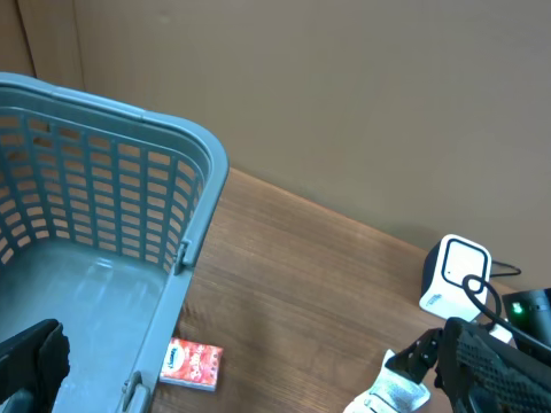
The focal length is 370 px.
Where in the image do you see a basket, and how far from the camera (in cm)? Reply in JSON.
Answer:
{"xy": [116, 149], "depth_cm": 40.2}

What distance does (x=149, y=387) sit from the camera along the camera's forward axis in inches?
8.85

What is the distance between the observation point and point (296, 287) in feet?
2.038

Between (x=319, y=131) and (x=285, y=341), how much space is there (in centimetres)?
36.1

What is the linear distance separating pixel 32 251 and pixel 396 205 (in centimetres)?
61.8

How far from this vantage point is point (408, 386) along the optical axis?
429mm

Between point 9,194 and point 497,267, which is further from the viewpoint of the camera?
point 497,267

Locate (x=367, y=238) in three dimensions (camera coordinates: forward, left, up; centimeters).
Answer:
(73.5, -17.8, -6.1)

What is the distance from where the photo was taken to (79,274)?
515mm

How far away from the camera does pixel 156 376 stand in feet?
0.755

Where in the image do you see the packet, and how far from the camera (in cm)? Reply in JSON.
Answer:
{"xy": [390, 395], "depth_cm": 43.0}

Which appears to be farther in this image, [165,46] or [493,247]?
[493,247]

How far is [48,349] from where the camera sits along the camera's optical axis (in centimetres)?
8.5

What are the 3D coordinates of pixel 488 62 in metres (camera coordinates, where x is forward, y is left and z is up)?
(0.523, -0.291, 0.197)

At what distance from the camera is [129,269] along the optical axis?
536 millimetres

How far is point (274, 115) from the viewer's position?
2.229 feet

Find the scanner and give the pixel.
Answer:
(456, 275)

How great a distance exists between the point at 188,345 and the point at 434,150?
0.488 m

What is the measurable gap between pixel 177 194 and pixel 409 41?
0.389 metres

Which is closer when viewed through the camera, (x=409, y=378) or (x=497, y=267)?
(x=409, y=378)
